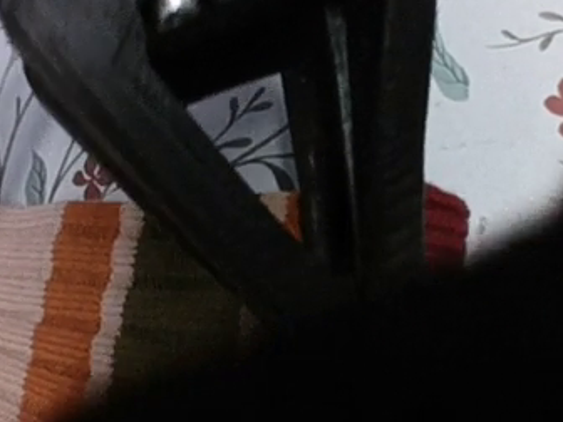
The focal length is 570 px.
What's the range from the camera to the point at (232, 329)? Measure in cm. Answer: 11.3
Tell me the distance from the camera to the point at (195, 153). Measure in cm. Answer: 7.1
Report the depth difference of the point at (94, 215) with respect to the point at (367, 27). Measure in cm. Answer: 5.6
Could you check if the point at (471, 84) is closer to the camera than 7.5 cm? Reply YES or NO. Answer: NO.
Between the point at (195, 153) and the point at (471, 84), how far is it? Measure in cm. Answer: 9.3
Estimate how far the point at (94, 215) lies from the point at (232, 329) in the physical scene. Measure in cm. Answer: 4.9
